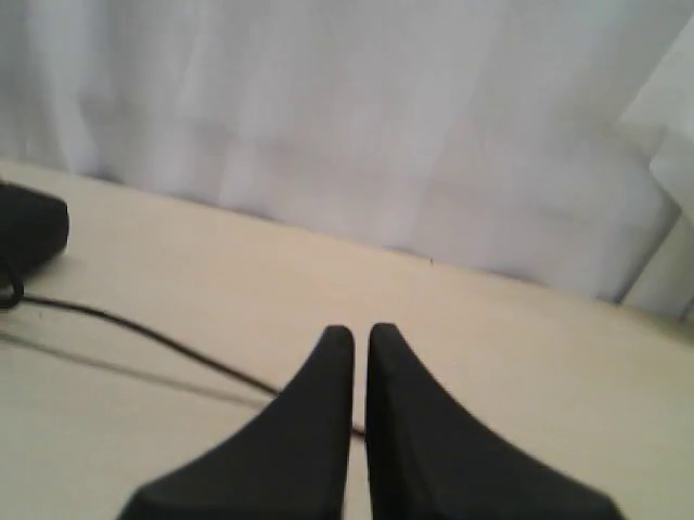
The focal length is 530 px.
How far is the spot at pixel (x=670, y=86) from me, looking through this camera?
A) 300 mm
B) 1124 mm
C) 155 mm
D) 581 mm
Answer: D
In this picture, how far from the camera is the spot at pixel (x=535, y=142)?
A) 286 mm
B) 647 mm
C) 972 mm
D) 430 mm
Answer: B
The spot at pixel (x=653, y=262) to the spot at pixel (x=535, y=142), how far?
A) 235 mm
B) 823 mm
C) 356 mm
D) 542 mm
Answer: A
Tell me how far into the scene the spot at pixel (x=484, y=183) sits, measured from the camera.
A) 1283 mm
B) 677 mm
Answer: B
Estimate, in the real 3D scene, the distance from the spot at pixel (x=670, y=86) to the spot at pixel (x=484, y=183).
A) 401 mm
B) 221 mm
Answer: B
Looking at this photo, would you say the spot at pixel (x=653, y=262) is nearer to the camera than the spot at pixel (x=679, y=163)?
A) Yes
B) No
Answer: B
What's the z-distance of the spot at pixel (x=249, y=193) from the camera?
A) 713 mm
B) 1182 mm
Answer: A
